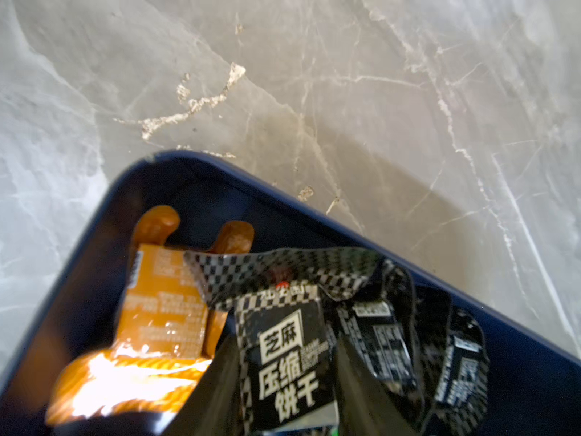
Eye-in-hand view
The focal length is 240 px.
**What is the distance between the camera and point (182,90) in centimetres? Format: JSON**
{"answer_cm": 12.0}

**How far is the black cookie packet at (287,340) from me, looking through this camera in centimetres? Format: JSON**
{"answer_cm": 7.5}

**Compute the depth of point (567,231) in camera coordinates. Use centimetres. Format: JSON**
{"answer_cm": 17.2}

**Tell me the distance between the camera and point (187,18). Use centimetres. Format: JSON**
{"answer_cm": 12.1}

**Which of the two, point (47,156) or point (539,295), is further from the camera? Format: JSON**
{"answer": "point (539,295)"}

**is point (316,399) closer than 20 cm to the camera
Format: JSON**
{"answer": true}

**Tell me how far into the scene point (17,88) sits, measured from the camera. Use centimetres. Format: JSON**
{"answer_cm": 10.5}

**how far between point (567,231) and the black cookie packet at (287,340)
Use centimetres. Format: JSON**
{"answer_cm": 21.4}

